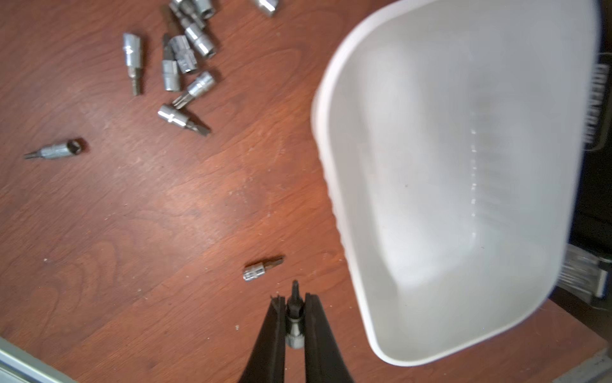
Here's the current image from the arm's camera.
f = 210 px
[request] Determine the distance from the surface at (x=261, y=196) to the white storage box at (x=447, y=182).
[A] 108 mm [B] 176 mm
[reply] B
[request] Determine the distance from the surface at (x=465, y=225) to the surface at (x=264, y=287).
[A] 318 mm [B] 99 mm [C] 146 mm [D] 215 mm
[reply] D
[request] Determine the distance from the surface at (x=77, y=179) to the surface at (x=104, y=71).
[A] 128 mm [B] 77 mm
[reply] B
[request] Determine the distance from the surface at (x=87, y=94) to the surface at (x=99, y=354).
[A] 113 mm [B] 55 mm [C] 229 mm
[reply] C
[request] Which is closer: the surface at (x=77, y=179), the white storage box at (x=447, y=182)?
[A] the white storage box at (x=447, y=182) [B] the surface at (x=77, y=179)
[reply] B
[request] How much greater is the camera distance to the surface at (x=99, y=354) than to the surface at (x=104, y=71)?
[A] 33 mm [B] 71 mm
[reply] B
[request] quick q: the surface at (x=87, y=94) farther from cam than the surface at (x=465, y=225)?
[A] Yes [B] No
[reply] B
